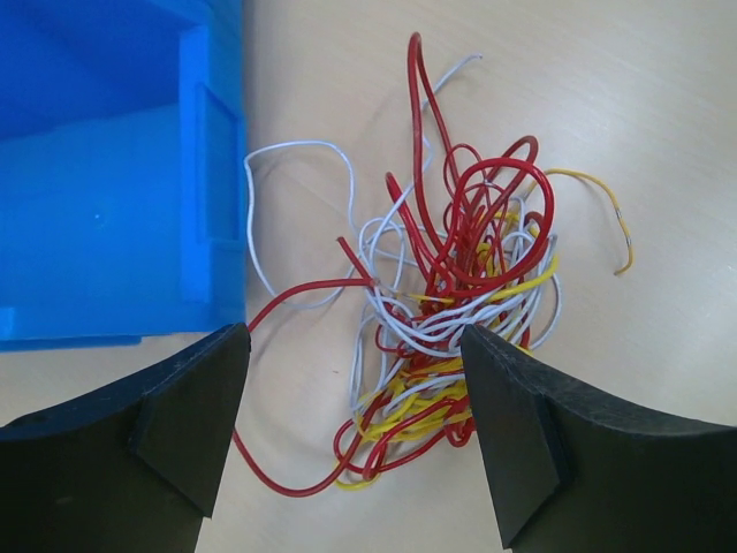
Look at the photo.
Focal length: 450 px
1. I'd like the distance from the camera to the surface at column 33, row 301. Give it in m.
0.281m
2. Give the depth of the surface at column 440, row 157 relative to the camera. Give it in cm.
22.7cm
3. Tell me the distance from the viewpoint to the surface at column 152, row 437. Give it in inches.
3.4in
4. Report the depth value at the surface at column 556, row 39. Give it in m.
0.217m
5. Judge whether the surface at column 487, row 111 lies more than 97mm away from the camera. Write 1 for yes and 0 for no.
1
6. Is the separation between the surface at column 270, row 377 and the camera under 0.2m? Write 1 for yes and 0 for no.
0
